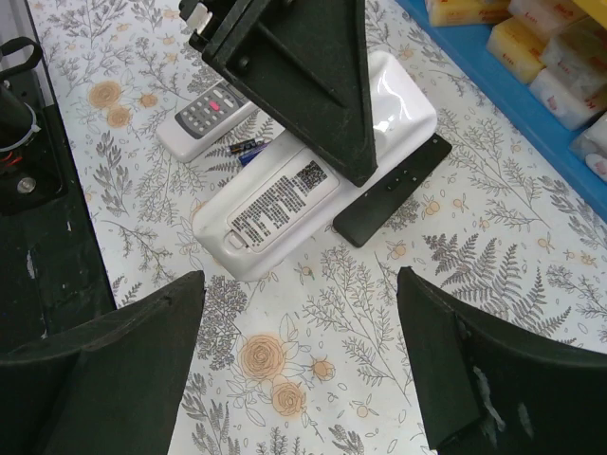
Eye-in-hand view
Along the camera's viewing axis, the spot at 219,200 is 185 mm out.
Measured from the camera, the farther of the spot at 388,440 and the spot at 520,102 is the spot at 520,102.
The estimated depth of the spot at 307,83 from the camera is 156 mm.
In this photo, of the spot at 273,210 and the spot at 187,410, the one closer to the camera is the spot at 273,210.
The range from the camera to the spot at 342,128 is 163 mm.
